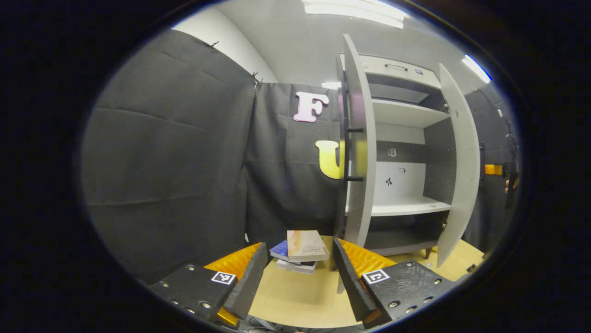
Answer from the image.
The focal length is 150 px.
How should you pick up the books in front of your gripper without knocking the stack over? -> Grip the top one gently, lift slowly
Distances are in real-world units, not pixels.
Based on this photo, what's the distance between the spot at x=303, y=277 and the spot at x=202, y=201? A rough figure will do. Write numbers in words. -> Sixty-two centimetres
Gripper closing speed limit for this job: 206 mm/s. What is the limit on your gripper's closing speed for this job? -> 206 mm/s
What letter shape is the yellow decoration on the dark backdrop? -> A letter U
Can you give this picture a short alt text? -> A robot gripper reaches toward a small stack of books beside an open cabinet.
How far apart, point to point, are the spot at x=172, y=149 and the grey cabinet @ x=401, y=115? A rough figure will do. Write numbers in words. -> One hundred five centimetres
